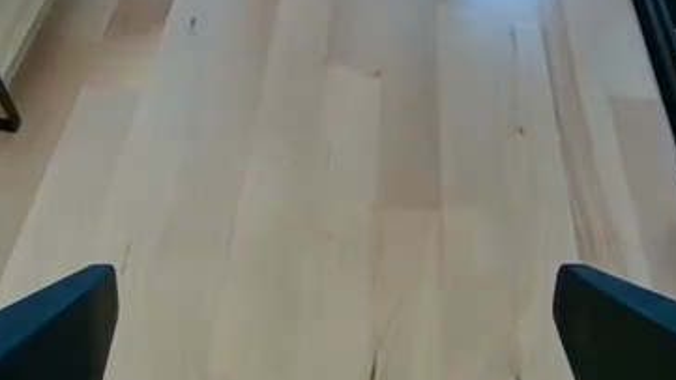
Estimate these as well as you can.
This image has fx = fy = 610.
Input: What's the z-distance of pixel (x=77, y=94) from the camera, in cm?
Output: 45.4 centimetres
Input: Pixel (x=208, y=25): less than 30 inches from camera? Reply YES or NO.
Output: YES
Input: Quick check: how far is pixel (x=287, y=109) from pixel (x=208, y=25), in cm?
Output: 11.5 centimetres
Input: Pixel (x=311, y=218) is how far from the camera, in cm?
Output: 42.2 centimetres
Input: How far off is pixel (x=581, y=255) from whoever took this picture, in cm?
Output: 43.7 centimetres
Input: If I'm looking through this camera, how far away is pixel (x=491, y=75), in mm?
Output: 524 millimetres
